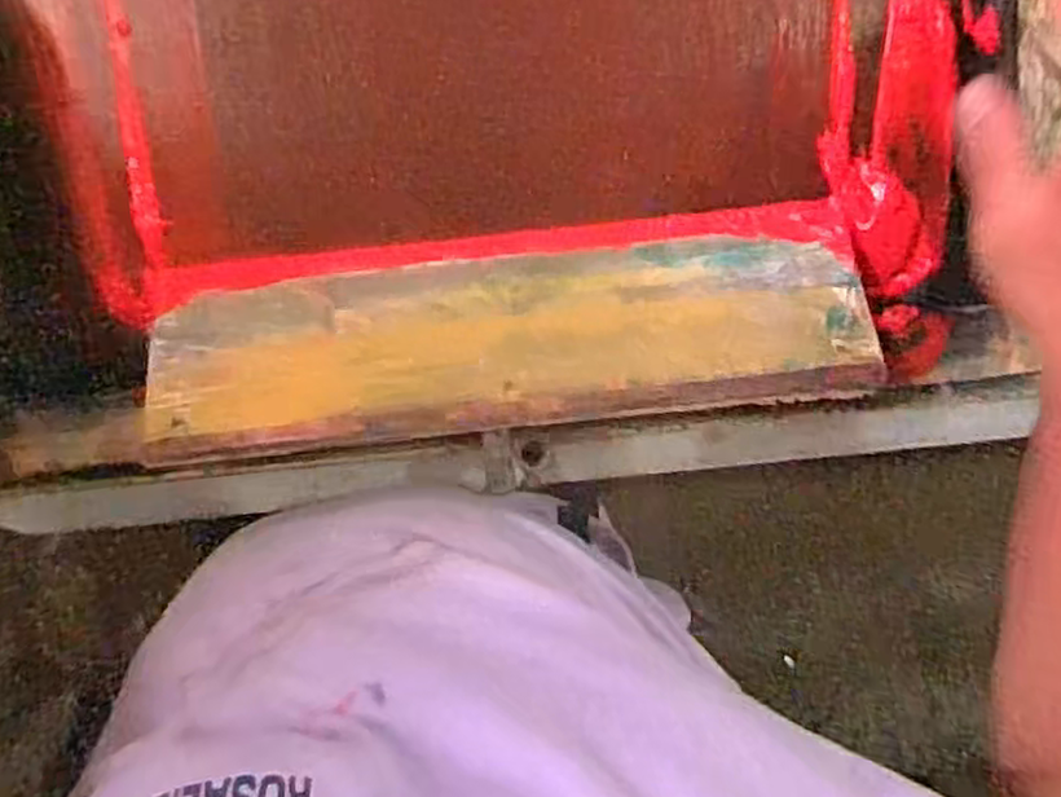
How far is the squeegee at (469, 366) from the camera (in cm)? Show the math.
Edges: (144, 380), (867, 301)
True size ~ 39.0 cm
Size in pixels = sqrt((867 - 144)**2 + (380 - 301)**2) = 727 px
Focal length ~ 920 px
Depth = focal length * true size / size in pixels = 920 * 39.0 / 727 = 49.4 cm
